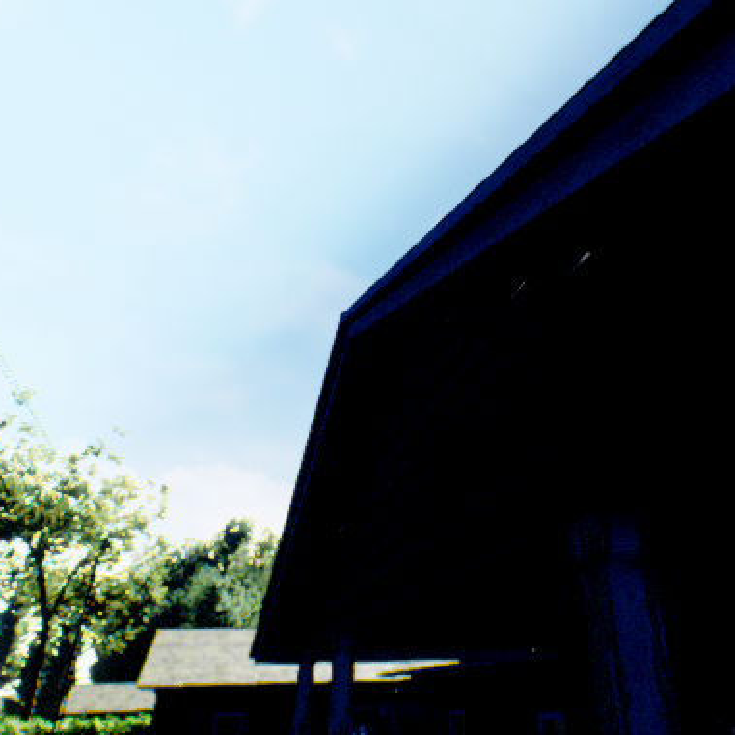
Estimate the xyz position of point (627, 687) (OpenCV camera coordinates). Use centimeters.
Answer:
(86, 103, 197)

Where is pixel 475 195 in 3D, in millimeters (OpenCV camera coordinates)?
(414, -648, 2209)

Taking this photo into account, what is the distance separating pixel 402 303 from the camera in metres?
3.53

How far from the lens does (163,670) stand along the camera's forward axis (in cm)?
2506

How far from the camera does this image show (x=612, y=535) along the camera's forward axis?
216cm

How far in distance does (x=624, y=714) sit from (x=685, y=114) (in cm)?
183

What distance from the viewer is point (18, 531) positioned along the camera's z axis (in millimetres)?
66628

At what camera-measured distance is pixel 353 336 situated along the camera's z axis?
5.12 meters

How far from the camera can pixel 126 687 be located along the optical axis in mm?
69354

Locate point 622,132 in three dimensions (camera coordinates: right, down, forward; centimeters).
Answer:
(64, -59, 141)

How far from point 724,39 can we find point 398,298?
8.65 ft

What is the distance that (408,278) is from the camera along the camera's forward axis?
11.2 ft

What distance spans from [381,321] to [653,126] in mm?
2974

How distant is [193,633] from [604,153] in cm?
3165

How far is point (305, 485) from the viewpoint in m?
6.71

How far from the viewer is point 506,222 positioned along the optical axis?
2102 millimetres
